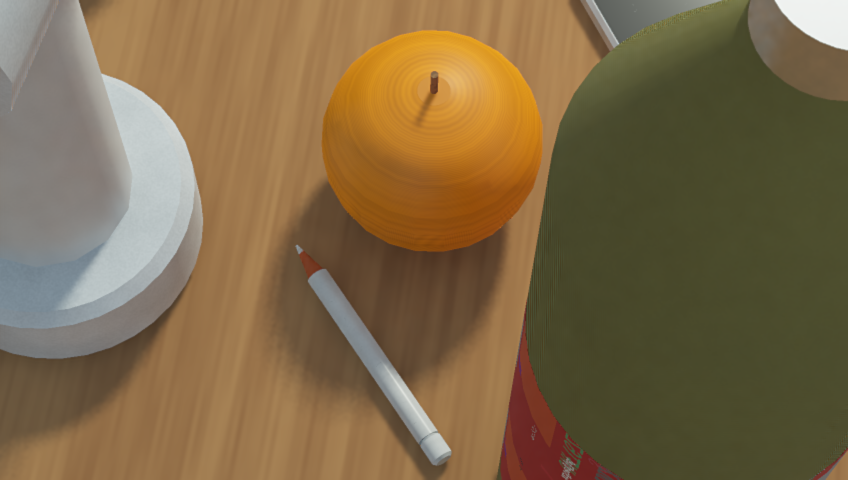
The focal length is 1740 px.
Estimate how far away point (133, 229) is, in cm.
56.6
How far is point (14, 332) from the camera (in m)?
0.560
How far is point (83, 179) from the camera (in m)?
0.523
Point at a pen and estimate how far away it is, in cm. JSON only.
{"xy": [376, 361], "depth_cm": 57.7}
